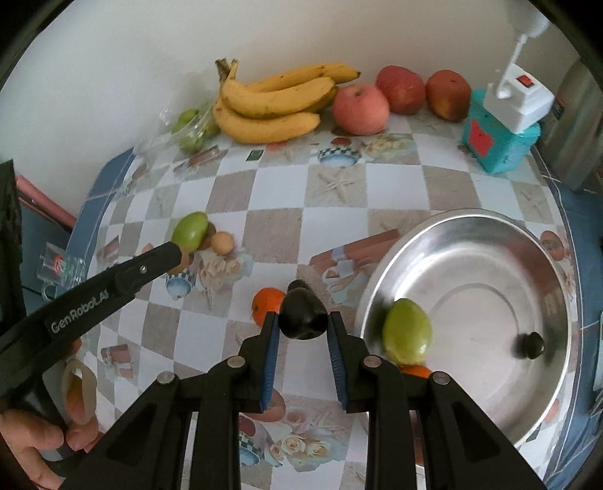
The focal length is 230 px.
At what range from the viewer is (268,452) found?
15.9 cm

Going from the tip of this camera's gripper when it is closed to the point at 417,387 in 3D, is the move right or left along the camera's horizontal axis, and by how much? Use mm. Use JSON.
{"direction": "right", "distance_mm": 41}

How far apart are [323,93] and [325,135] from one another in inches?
2.32

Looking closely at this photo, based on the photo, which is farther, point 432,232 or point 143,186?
point 143,186

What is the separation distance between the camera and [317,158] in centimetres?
25.6

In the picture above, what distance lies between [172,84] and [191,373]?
1.655 ft

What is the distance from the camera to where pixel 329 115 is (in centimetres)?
28.9

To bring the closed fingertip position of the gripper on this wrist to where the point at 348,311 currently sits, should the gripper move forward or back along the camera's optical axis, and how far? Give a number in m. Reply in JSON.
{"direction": "forward", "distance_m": 0.064}

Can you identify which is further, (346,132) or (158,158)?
(158,158)

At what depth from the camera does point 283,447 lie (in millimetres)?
159

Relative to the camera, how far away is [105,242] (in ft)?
1.084

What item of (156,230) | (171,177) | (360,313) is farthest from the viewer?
(171,177)

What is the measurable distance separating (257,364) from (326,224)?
16.8 cm

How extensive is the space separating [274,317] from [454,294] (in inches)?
6.39

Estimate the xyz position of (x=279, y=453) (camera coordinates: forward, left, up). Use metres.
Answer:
(0.157, 0.019, -0.179)

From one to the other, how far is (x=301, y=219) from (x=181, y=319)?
17.4 centimetres

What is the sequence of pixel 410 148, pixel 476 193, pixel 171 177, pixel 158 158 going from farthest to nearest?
1. pixel 158 158
2. pixel 171 177
3. pixel 410 148
4. pixel 476 193

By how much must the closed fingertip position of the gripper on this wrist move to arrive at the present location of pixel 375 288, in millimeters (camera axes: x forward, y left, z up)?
(34, -54, 15)

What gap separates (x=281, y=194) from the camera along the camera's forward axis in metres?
0.250

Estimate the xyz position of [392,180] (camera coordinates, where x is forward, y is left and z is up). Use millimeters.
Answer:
(224, -98, 84)

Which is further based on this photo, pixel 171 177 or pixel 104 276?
pixel 171 177

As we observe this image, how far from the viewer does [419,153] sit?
228mm

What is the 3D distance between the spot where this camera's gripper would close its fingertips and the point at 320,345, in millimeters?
72

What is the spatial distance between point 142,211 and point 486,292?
1.565 ft

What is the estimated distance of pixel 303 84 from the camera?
0.229 m

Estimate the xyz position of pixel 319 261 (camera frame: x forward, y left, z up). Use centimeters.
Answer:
(21.5, -1.7, -0.2)

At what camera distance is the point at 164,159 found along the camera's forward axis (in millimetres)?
364
